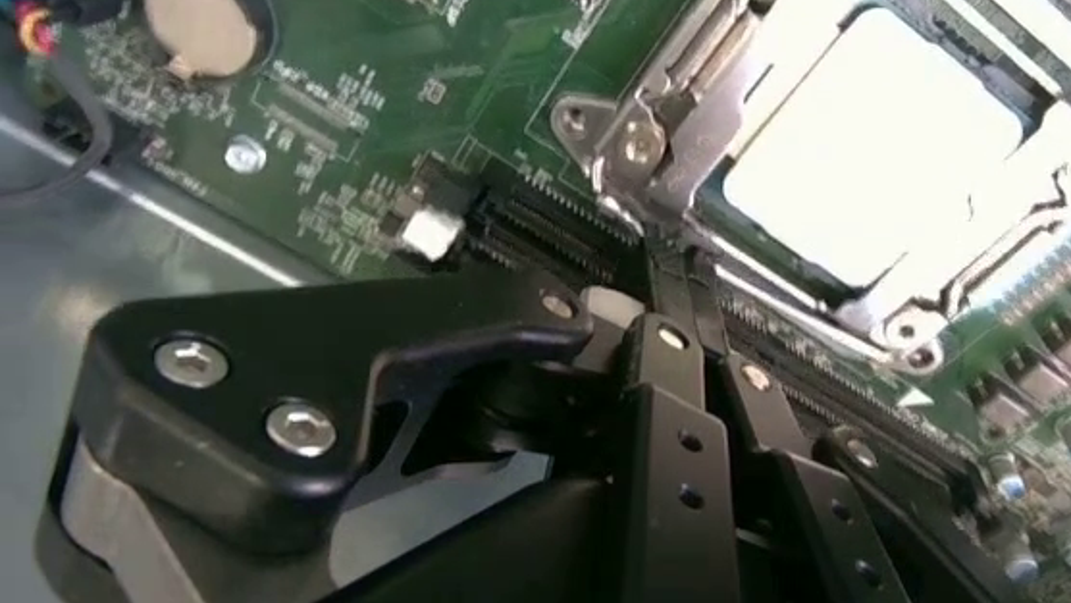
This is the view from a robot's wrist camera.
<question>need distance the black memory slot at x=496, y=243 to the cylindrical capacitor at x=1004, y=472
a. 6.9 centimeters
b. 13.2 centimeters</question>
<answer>b. 13.2 centimeters</answer>
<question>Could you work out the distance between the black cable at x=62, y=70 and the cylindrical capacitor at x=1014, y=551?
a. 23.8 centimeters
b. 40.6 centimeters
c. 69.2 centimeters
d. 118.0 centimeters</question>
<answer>a. 23.8 centimeters</answer>
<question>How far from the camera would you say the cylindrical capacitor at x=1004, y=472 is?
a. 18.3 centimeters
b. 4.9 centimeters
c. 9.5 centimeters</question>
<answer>a. 18.3 centimeters</answer>
